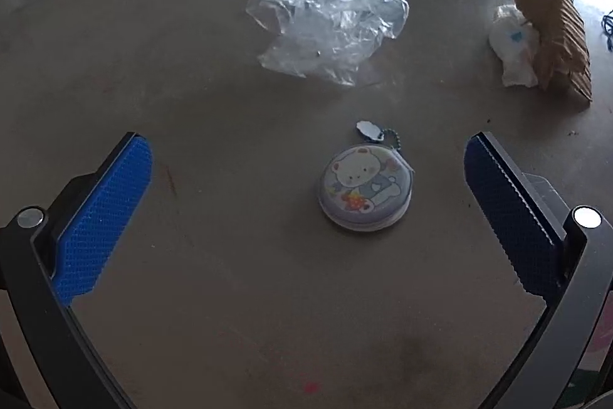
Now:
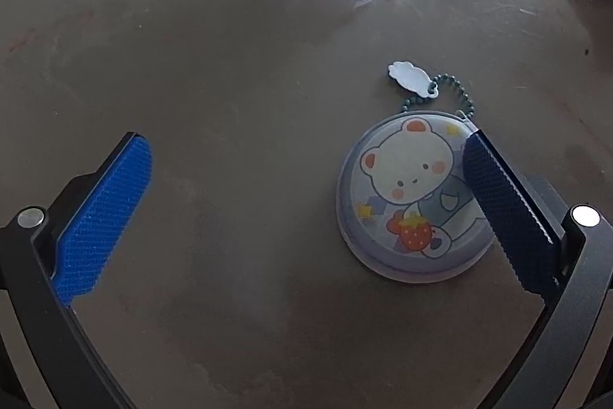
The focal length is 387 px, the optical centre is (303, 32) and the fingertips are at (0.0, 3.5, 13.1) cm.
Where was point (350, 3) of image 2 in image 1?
[339, 87]
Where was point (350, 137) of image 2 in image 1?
[329, 158]
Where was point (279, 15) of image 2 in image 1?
[296, 92]
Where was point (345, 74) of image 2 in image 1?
[331, 126]
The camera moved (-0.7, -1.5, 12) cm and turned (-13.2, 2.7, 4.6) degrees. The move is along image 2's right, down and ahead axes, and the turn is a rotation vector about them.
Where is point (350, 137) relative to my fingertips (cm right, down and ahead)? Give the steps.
Same point in image 1: (329, 158)
Lens distortion: small
Without the rotation = (329, 158) rotated by (13.2, -2.7, -4.6) degrees = (316, 63)
Shift in y = 63 - 137 = -74 px
Pixels from centre = 63 - 32 = 31 px
Depth = (focal length * move down - pixels from centre * move ahead) / shift = (387 * (-1.5) - 31 * 12) / (-74) = (-580.5 - 372) / (-74) = -952.5 / (-74) = 12.9 cm
Right of the camera = (x - centre x) * depth / focal length = (350 - 303) * 12.9 / 387 = 1.6 cm
Down from the camera = (y - centre y) * depth / focal length = (137 - 32) * 12.9 / 387 = 3.5 cm
Offset = (right, down, depth) - fingertips = (1.6, 3.5, 12.9) - (0.0, 3.5, 13.1) = (1.6, 0.0, -0.2) cm
If I closed now, would that point be between the fingertips? yes
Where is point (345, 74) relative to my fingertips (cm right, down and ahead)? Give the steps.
Same point in image 1: (331, 126)
Lens distortion: too large to triangulate
Estimated depth ~ 15.6 cm
Right of the camera = (x - centre x) * depth / focal length = (345 - 303) * 15.6 / 387 = 1.7 cm
Down from the camera = (y - centre y) * depth / focal length = (74 - 32) * 15.6 / 387 = 1.7 cm
Offset = (right, down, depth) - fingertips = (1.7, 1.7, 15.6) - (0.0, 3.5, 13.1) = (1.7, -1.8, 2.5) cm
If I closed now, would that point be between the fingertips? no
